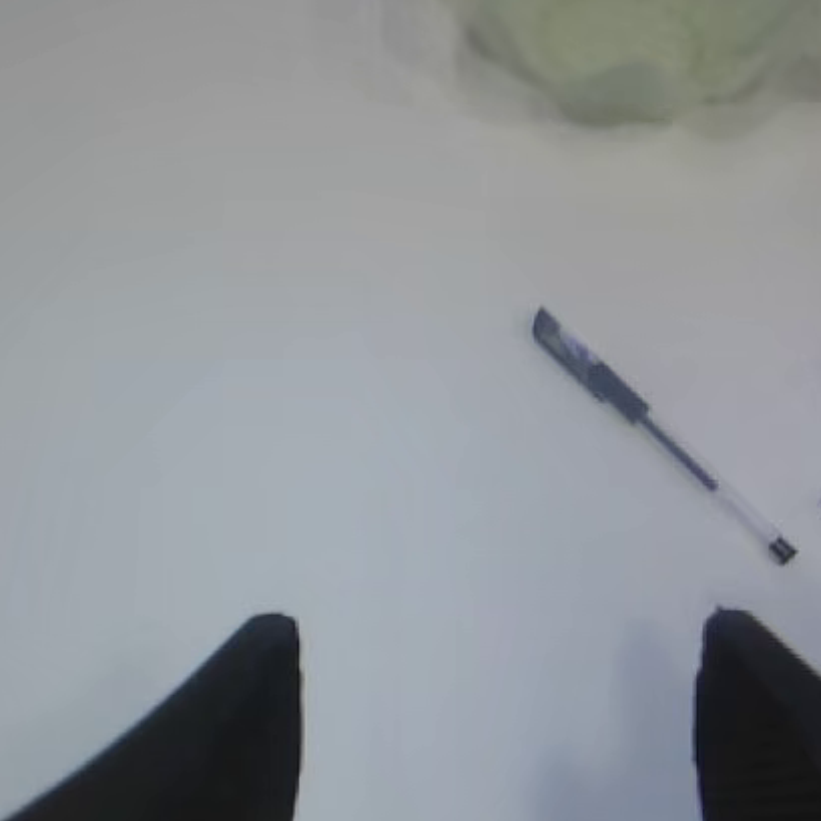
Prompt: What left-right shift would put the TCP in line with the pen located at <567, 350>?
(A) right by 3.4 cm
(B) left by 3.4 cm
Response: A

Prompt: What's the range from the camera to the pen located at <567, 350>?
(A) 43.3 cm
(B) 26.1 cm
Response: A

